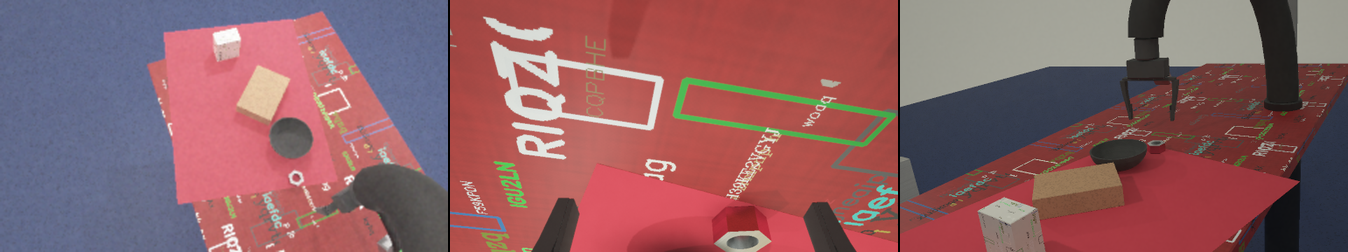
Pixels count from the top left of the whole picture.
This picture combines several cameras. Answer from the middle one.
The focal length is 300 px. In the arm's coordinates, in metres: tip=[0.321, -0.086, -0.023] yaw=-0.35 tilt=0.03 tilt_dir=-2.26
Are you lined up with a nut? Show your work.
Nut: at (740, 225)
Going straight down, the gripper lands at: (690, 134)
Gap right in the image ≈ 0.035 m
Gap up in the image ≈ -0.067 m
Image right, in the arm's axes = (cos(yaw), sin(yaw)) = (cos(-0.35), sin(-0.35)) = (0.939, -0.343)
Image up, in the arm's axes = (-sin(yaw), cos(yaw)) = (0.343, 0.939)
Move = gap right × image right + gap up × image up = 0.035 × (0.939, -0.343) + (-0.067) × (0.343, 0.939) = (0.010, -0.075) m
New position = tip + move = (0.321, -0.086) + (0.010, -0.075) = (0.331, -0.161) m
Length of the move = √(0.010² + (-0.075)²) = 0.076 m
Lined up (within 0.02 m)? 0.076 ≥ 0.02, so no
